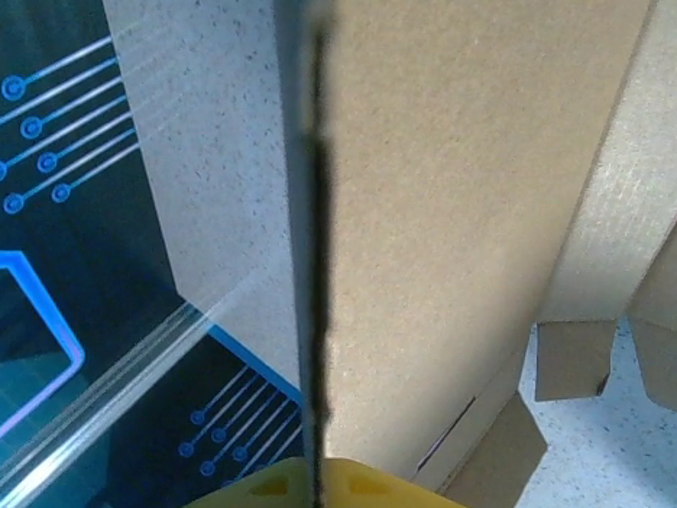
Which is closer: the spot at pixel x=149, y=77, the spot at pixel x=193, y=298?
the spot at pixel x=149, y=77
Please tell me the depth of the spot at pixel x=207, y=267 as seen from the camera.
61.0 cm
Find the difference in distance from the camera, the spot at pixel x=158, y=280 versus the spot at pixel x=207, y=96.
27.7 cm
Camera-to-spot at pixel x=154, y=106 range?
46.3 cm
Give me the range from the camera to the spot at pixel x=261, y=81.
35.8 cm
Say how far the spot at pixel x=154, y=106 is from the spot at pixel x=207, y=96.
8.2 cm
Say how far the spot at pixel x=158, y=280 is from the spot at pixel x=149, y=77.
30.6 cm
